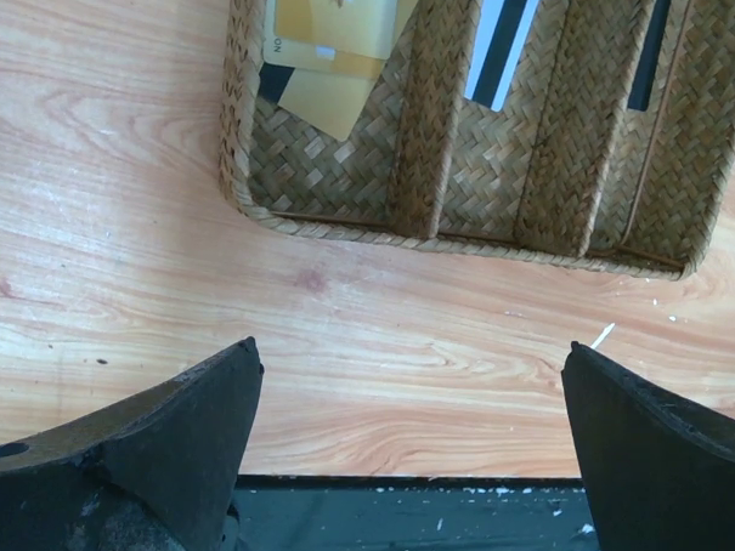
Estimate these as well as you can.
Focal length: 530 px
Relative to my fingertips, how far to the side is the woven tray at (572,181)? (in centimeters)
Right: 8.1 cm.
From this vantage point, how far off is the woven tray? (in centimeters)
Roughly 26.8 cm.
